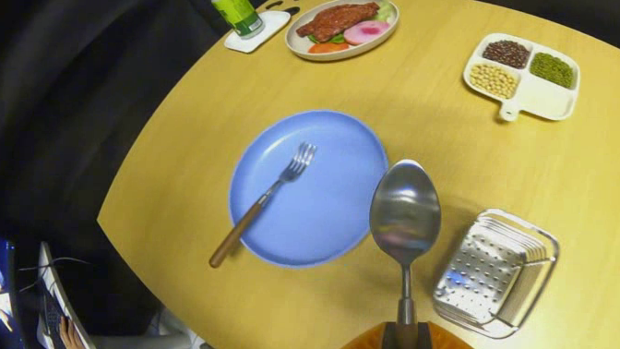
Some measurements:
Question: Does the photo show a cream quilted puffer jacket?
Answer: No

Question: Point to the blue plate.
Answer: <329, 211>

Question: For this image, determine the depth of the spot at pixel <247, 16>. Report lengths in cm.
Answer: The spot at pixel <247, 16> sits about 54.3 cm away.

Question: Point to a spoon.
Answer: <404, 214>

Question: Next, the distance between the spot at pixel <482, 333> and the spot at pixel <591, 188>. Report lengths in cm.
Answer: It's about 22.6 cm.

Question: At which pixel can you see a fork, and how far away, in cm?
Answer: <264, 201>, 36.4 cm

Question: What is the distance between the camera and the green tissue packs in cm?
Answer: I'd need a view that shows the green tissue packs, and this one doesn't.

